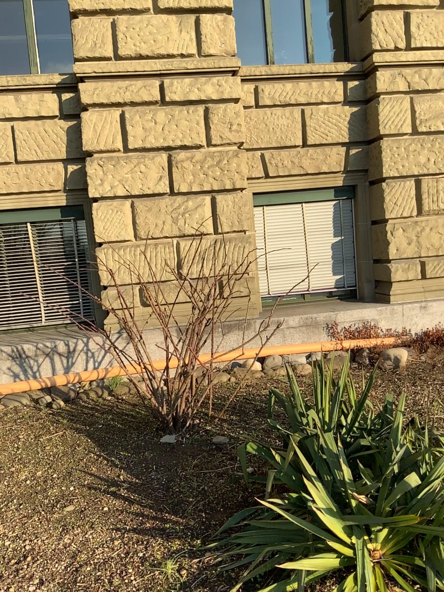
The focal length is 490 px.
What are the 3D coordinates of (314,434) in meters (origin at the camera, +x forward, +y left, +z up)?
(2.41, -0.46, -0.71)

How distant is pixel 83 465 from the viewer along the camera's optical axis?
11.0 feet

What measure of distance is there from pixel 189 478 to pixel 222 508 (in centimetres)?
39

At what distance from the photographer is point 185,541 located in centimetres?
242

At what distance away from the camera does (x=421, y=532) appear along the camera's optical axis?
6.11ft

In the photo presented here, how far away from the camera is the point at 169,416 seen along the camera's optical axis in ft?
12.8

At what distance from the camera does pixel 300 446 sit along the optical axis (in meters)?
2.50

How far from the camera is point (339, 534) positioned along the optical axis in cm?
204

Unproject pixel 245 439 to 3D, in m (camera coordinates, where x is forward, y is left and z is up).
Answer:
(3.52, -0.17, -1.08)

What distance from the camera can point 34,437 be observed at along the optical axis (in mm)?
3918

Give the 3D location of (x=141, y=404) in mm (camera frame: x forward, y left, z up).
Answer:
(4496, 733, -1056)

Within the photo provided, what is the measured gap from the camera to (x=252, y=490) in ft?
9.34

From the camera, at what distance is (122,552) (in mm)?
2375

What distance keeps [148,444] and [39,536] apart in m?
1.15
